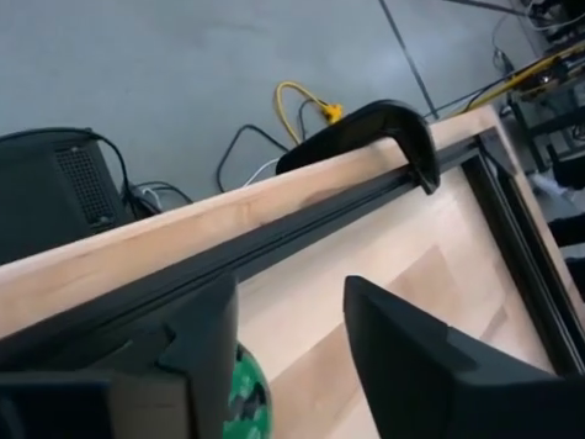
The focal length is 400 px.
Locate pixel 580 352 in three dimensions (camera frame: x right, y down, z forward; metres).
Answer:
(0.302, 0.140, 0.445)

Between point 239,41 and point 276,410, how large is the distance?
1613mm

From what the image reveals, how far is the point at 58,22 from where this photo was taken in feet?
3.56

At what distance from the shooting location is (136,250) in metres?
0.17

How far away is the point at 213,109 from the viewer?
137.8 cm

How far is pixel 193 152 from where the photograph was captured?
1.26 meters

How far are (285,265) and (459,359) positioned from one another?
165 mm

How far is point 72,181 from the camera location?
1.604 feet

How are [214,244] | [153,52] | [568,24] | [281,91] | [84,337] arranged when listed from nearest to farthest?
[84,337] → [214,244] → [153,52] → [281,91] → [568,24]

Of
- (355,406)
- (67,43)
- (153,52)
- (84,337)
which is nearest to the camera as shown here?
(84,337)

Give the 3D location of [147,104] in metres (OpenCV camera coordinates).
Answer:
(-0.452, -0.357, 1.200)

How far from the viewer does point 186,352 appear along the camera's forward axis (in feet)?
0.21

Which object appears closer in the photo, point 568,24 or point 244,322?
point 244,322

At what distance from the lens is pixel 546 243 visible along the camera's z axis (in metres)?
0.50

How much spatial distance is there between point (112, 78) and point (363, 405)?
1204 millimetres

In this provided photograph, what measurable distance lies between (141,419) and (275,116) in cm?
160.2

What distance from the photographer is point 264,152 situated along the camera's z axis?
58.01 inches

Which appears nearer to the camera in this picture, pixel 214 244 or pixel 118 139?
pixel 214 244

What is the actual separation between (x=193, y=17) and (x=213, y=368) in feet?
5.32

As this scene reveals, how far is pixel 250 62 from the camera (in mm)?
1584

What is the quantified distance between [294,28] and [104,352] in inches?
77.25

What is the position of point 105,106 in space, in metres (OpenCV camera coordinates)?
(-0.541, -0.326, 1.104)
